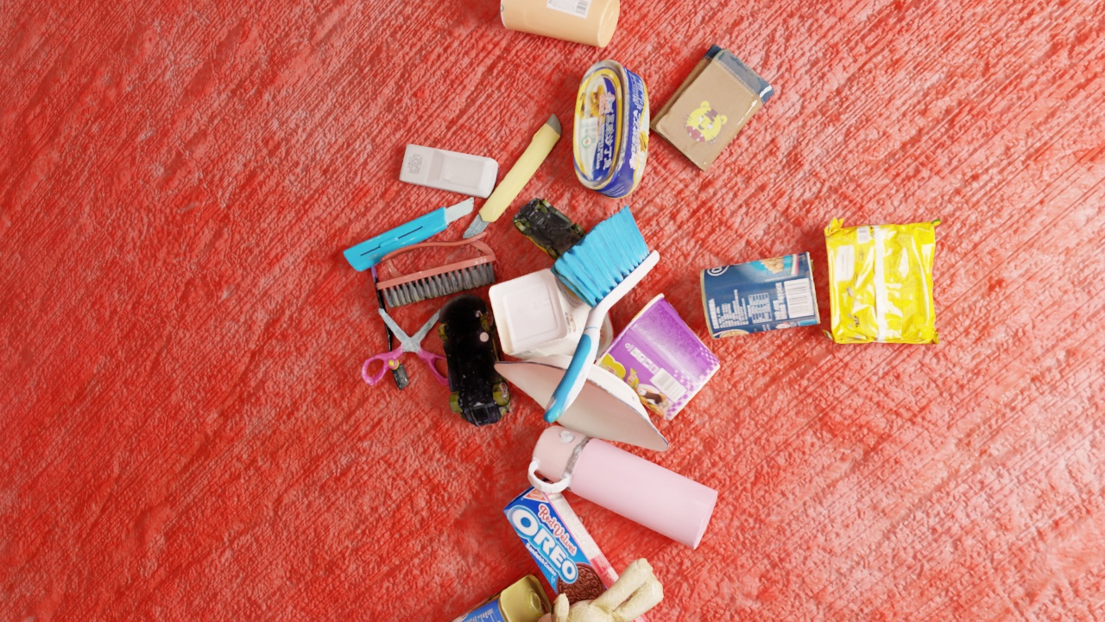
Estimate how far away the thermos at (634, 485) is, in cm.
85.1
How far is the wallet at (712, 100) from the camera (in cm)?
87.0
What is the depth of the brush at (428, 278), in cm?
95.2
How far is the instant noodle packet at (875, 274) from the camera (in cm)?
79.3
